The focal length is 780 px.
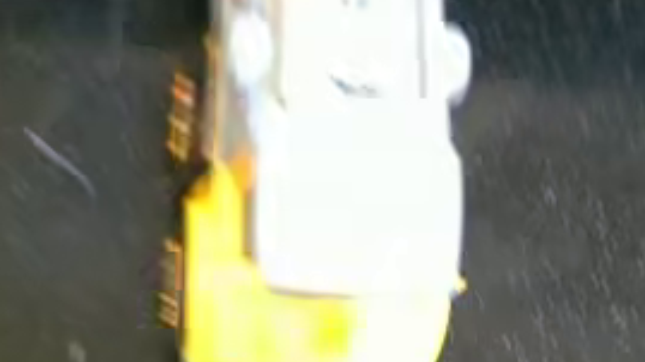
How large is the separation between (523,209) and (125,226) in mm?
113

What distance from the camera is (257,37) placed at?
157mm

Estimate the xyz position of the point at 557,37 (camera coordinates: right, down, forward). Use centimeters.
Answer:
(7.1, -4.4, 25.5)

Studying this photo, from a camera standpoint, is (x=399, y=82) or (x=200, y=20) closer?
(x=399, y=82)

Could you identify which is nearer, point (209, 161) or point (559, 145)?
point (209, 161)

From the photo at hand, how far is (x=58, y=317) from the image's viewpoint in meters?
0.19

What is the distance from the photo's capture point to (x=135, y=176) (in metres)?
0.21

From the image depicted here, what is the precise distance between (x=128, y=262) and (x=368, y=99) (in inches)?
3.28

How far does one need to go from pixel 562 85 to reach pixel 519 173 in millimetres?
34

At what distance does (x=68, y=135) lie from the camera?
20.5 cm

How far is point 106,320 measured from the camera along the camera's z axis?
0.632 ft

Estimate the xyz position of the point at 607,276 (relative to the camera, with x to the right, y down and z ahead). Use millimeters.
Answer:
(79, 28, 233)

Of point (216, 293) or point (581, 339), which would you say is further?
point (581, 339)

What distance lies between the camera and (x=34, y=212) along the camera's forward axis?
196 millimetres

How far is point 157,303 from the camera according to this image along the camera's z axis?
197 mm

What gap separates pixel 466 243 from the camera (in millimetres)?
225
